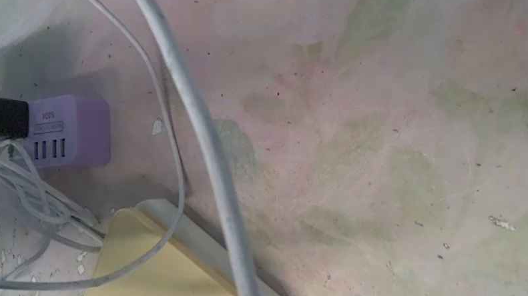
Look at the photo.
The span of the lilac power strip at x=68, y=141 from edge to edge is 6.3 centimetres.
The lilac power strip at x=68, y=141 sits 33.5 centimetres from the camera.
